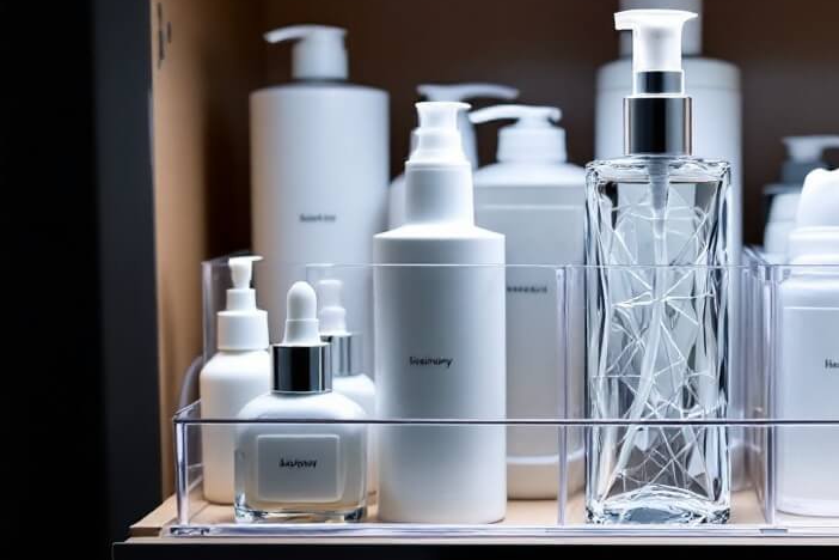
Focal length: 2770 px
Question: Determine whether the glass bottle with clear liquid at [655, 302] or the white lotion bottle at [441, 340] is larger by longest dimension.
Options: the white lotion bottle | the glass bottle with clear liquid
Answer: the glass bottle with clear liquid

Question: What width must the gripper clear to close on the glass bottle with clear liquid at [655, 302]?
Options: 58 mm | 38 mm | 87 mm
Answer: 58 mm

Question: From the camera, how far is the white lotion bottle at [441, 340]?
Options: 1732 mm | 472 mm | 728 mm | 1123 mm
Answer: 1123 mm

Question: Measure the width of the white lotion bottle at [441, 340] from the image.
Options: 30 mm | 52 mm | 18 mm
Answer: 52 mm

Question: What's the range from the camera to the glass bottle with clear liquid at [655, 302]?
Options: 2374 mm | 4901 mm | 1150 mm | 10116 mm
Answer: 1150 mm

